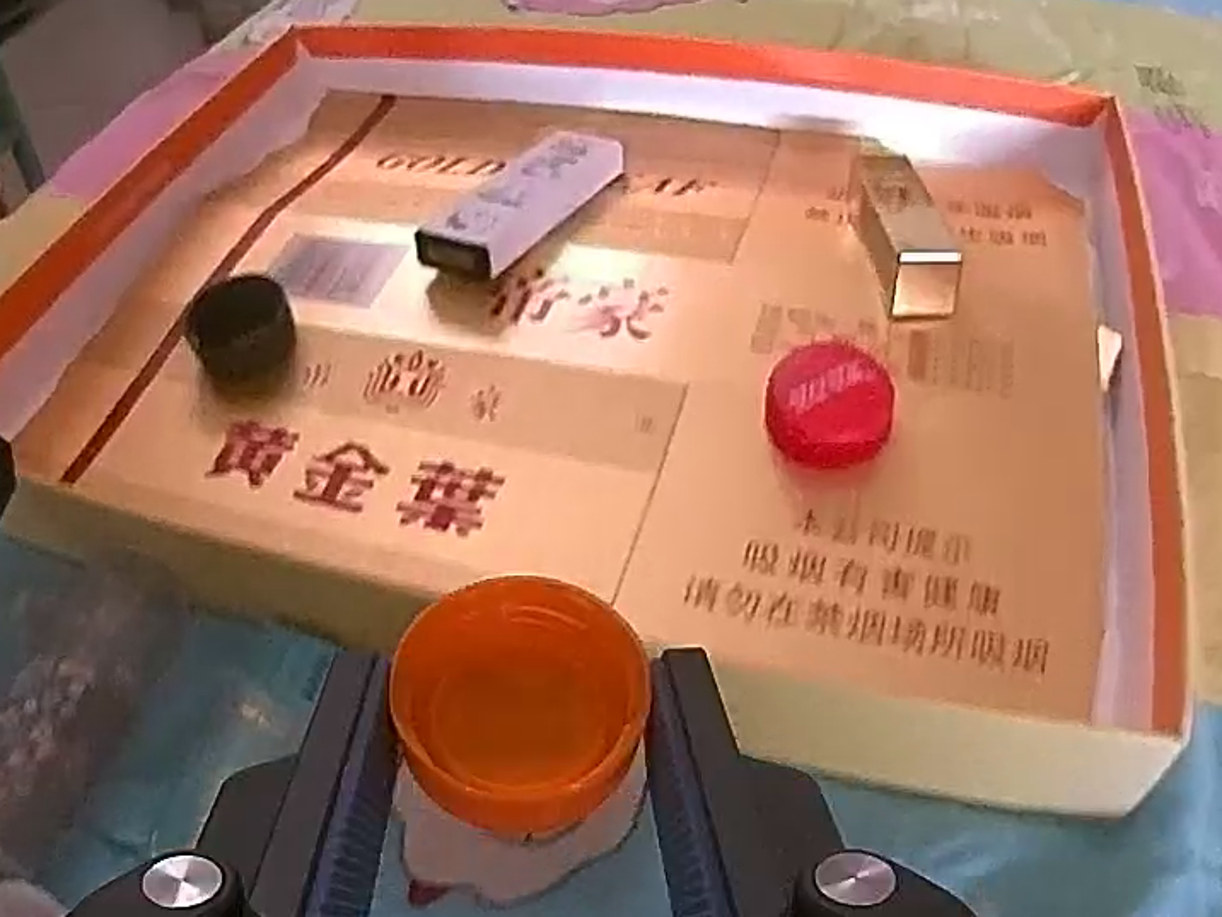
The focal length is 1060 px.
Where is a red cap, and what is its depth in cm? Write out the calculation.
Pixel: (826, 397)
Opposite edges: (765, 403), (895, 403)
Span in the image = 895 - 765 = 130 px
Physical span: about 3.0 cm
Depth = focal length * physical span / span in the image = 1060 * 3.0 / 130 = 24.5 cm
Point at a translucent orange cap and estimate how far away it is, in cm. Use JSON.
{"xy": [514, 689], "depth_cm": 11.9}
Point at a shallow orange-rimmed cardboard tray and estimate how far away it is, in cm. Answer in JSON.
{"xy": [960, 612], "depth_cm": 20.1}
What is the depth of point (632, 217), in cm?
30.7
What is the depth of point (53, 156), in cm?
184.2
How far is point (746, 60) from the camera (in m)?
0.328
